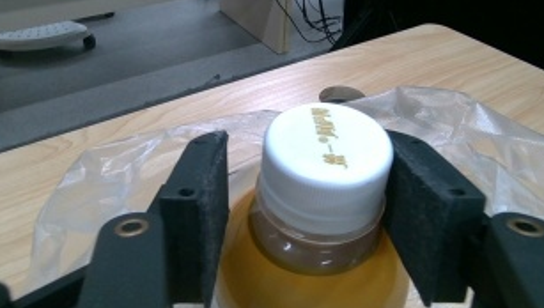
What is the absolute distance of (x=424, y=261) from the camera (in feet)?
0.25

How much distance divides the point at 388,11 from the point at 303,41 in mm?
449

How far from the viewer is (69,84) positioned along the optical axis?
1.44 m

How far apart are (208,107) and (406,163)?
0.32 meters

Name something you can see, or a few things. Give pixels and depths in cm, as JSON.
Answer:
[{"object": "bag", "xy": [505, 167], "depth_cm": 24.6}, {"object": "bottle", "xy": [321, 227], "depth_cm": 7.7}]

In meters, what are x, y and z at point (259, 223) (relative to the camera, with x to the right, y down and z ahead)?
(-0.003, 0.015, 0.086)

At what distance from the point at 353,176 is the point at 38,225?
13.1 cm

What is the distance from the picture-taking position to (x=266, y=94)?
39.5 centimetres

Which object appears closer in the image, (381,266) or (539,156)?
(381,266)

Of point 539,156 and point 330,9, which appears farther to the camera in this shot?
point 330,9

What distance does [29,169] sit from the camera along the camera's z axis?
0.996 feet

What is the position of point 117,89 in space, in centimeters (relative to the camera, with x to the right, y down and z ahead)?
(-58.3, -24.5, 142.9)

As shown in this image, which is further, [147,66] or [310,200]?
[147,66]

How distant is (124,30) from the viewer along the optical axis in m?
1.79

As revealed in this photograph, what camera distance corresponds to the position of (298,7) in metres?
1.59

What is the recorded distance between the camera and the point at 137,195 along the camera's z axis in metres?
0.20

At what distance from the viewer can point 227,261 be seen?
3.63 inches
